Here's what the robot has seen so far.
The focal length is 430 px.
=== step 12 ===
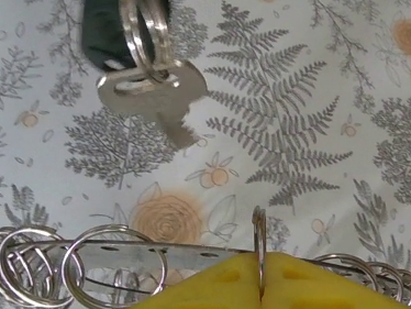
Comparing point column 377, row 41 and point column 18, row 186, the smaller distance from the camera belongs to point column 18, row 186.
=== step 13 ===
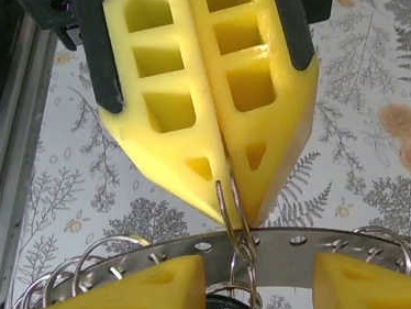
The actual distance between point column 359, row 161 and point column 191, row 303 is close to 31.4 cm.
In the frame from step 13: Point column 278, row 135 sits 9.6 cm from the camera.
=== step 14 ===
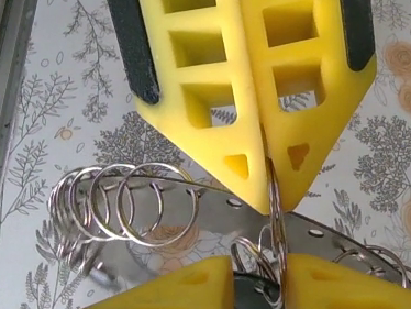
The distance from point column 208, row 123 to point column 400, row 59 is 33.3 cm.
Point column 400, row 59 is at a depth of 37.1 cm.
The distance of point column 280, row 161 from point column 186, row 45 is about 3.2 cm.
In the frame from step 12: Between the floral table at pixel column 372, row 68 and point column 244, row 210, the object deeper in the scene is the floral table at pixel column 372, row 68.
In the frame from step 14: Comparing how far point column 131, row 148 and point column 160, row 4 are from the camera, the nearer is point column 160, row 4.
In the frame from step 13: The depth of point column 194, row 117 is 10.1 cm.
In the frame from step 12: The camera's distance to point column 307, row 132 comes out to 28.4 cm.
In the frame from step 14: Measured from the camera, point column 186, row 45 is 9.3 cm away.
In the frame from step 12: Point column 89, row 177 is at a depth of 25.1 cm.
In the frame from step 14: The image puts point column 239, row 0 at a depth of 8.3 cm.
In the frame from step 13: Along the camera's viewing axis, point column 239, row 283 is 10.9 cm out.
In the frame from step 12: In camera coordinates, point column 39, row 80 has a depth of 26.8 cm.
